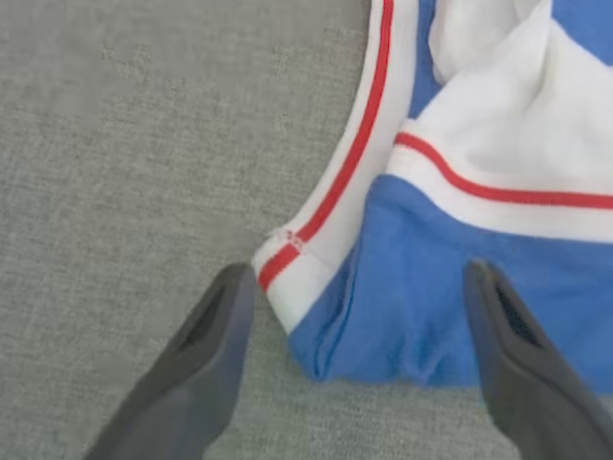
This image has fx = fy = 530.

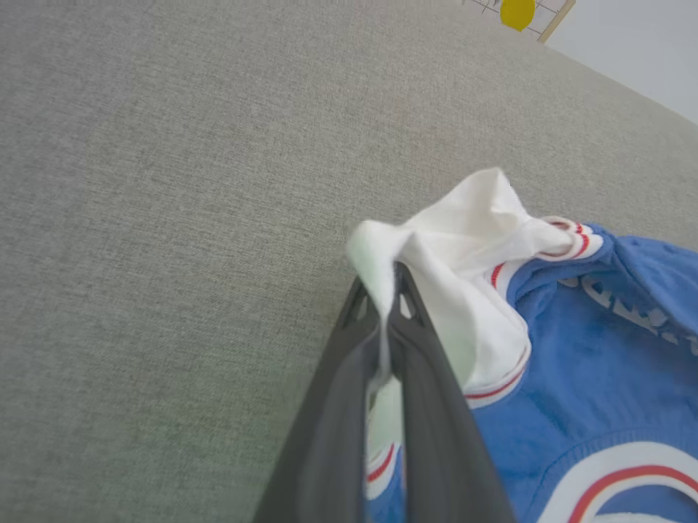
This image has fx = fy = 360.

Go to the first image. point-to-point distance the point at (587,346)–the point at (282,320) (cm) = 9
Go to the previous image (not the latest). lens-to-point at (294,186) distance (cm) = 17
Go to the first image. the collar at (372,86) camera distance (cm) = 18
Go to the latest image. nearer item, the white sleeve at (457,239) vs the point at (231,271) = white sleeve at (457,239)
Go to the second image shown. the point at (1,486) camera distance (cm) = 11
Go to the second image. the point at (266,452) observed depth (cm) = 13
